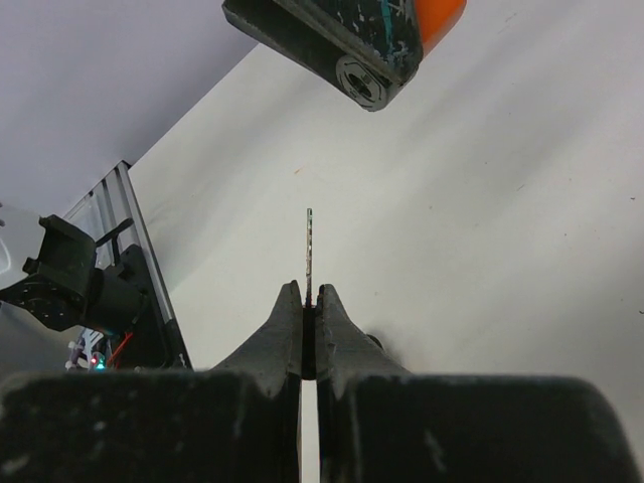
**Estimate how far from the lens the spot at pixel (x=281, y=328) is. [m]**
0.101 m

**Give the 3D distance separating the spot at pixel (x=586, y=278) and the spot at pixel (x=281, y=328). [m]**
0.260 m

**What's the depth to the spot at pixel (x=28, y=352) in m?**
0.578 m

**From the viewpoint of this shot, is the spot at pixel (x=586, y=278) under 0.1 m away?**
no

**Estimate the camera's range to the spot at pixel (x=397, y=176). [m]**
0.404 m

